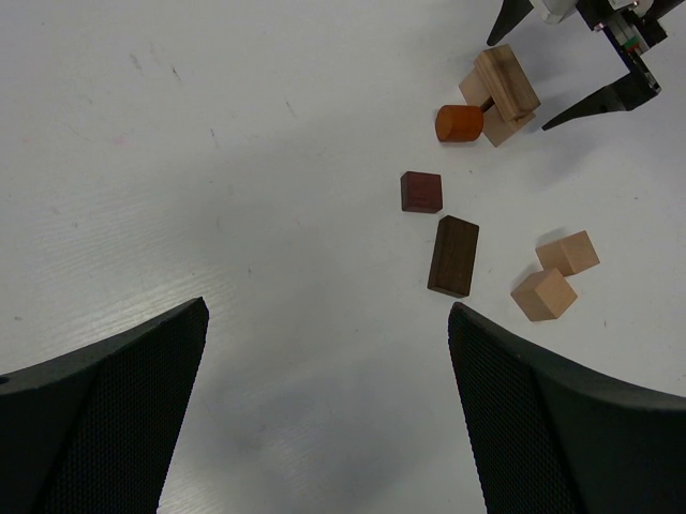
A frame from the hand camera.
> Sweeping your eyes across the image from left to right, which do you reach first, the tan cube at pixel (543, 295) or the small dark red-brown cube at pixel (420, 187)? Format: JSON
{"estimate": "the small dark red-brown cube"}
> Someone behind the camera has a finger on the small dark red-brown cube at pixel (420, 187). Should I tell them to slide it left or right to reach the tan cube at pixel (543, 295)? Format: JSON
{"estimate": "right"}
